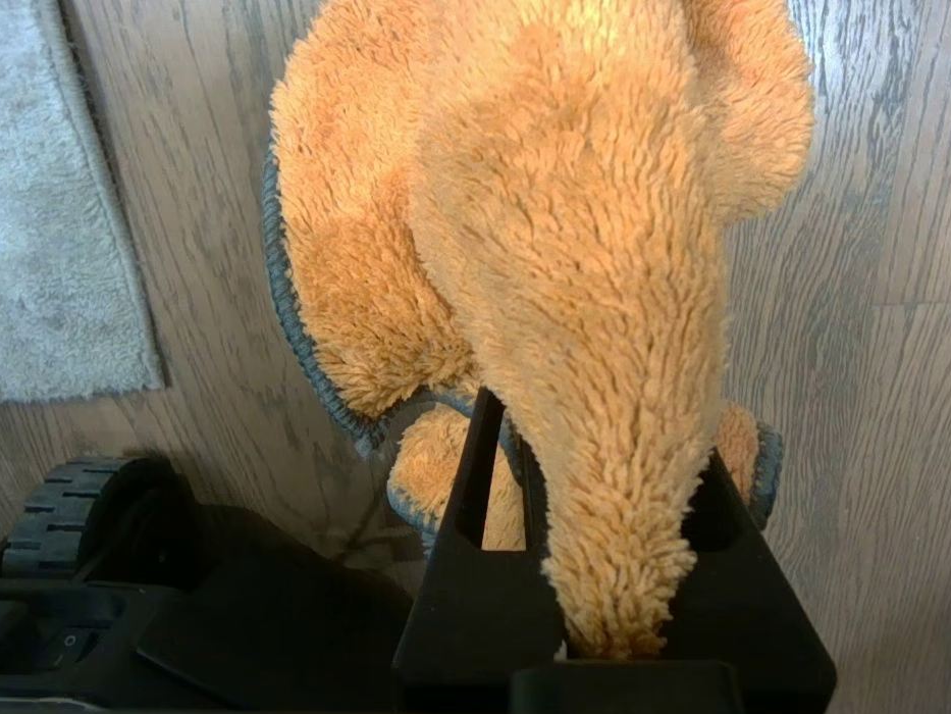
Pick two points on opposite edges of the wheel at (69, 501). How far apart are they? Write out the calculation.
Real size ~ 6.2 cm
Edges: (46, 476), (104, 539)
Size in the image = sqrt((104 - 46)**2 + (539 - 476)**2) = 86 px
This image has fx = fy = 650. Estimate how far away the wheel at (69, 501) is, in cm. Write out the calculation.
Distance = focal length * real size / size in the image = 650 * 6.2 / 86 = 46.9 cm
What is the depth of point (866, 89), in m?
0.405
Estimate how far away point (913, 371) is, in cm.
48.4
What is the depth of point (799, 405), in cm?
49.6
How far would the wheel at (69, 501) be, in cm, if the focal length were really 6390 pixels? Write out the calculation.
Distance = focal length * real size / size in the image = 6390 * 6.2 / 86 = 460.7 cm
